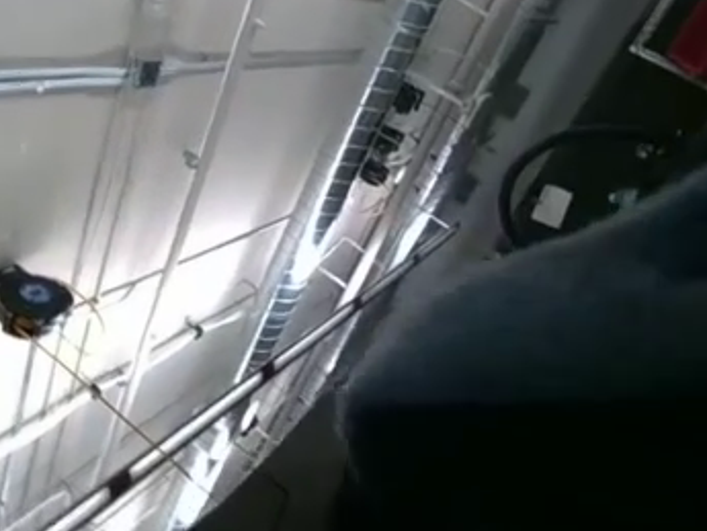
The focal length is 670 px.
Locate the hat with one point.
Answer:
[685, 343]

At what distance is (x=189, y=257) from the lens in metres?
4.063

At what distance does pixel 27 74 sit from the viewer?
7.991 ft

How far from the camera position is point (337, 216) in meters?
5.099

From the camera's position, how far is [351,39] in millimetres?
4205

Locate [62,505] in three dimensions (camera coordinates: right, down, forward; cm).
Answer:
(-202.1, 166.3, 439.4)

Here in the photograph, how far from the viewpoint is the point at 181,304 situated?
431.1 cm

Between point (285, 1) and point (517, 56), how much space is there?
2226mm

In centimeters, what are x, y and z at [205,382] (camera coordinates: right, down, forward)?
(-117.2, 92.8, 515.8)

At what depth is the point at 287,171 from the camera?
4507mm

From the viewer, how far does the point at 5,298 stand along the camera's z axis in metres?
2.749

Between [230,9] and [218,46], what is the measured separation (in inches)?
7.03

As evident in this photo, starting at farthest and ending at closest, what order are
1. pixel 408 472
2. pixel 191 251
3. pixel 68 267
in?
pixel 191 251
pixel 68 267
pixel 408 472

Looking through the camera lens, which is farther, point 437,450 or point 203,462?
point 203,462

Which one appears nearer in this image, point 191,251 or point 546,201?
point 191,251

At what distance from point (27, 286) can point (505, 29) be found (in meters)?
3.652

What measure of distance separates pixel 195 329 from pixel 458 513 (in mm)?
4665

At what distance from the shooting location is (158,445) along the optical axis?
130.70 inches
